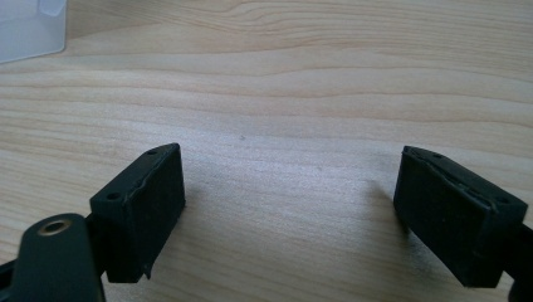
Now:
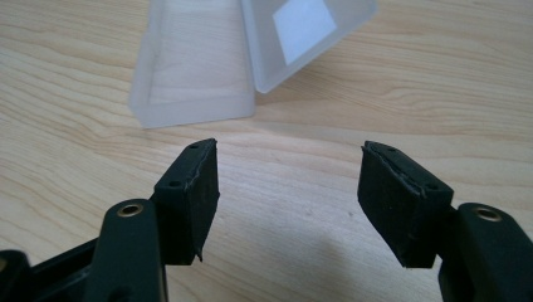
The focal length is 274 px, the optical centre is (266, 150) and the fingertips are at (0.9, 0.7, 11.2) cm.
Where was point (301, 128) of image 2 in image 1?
[121, 59]
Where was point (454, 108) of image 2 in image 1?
[304, 19]
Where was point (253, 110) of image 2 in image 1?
[63, 44]
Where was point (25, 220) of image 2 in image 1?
out of view
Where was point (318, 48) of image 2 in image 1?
out of view
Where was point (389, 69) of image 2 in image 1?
out of view
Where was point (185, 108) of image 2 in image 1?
out of view
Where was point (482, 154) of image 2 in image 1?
[325, 64]
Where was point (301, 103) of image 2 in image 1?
[126, 31]
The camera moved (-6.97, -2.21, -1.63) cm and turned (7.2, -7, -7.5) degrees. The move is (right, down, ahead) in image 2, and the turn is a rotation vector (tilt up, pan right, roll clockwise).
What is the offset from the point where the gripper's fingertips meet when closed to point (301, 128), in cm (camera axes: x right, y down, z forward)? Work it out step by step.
In image 1: (121, 59)
Lens distortion: small
With the camera's turn undone = (121, 59) rotated by (-7.2, 7, 7.5) degrees = (175, 85)
Disparity in x = 175 - 301 = -126 px
Pixels from centre = 175 - 266 = -91 px
Depth = (focal length · move right - pixels from centre · move ahead) / disparity = (274 · (-6.97) - (-91) · (-1.63)) / (-126) = (-1909.78 - 148.33) / (-126) = -2058.11 / (-126) = 16.3 cm
Right of the camera = (x - centre x) · depth / focal length = (301 - 266) · 16.3 / 274 = 2.1 cm
Down from the camera = (y - centre y) · depth / focal length = (128 - 150) · 16.3 / 274 = -1.3 cm
Offset = (right, down, depth) - fingertips = (2.1, -1.3, 16.3) - (0.9, 0.7, 11.2) = (1.2, -2.0, 5.1) cm
Between the fingers? no
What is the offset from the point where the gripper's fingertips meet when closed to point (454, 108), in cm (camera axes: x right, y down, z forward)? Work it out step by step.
In image 1: (304, 19)
Lens distortion: small
With the camera's turn undone = (304, 19) rotated by (-7.2, 7, 7.5) degrees = (350, 64)
Disparity in x = 350 - 454 = -104 px
Pixels from centre = 350 - 266 = 84 px
Depth = (focal length · move right - pixels from centre · move ahead) / disparity = (274 · (-6.97) - 84 · (-1.63)) / (-104) = (-1909.78 - (-136.92)) / (-104) = -1772.86 / (-104) = 17.0 cm
Right of the camera = (x - centre x) · depth / focal length = (454 - 266) · 17.0 / 274 = 11.7 cm
Down from the camera = (y - centre y) · depth / focal length = (108 - 150) · 17.0 / 274 = -2.6 cm
Offset = (right, down, depth) - fingertips = (11.7, -2.6, 17.0) - (0.9, 0.7, 11.2) = (10.8, -3.3, 5.8) cm
Between the fingers? no
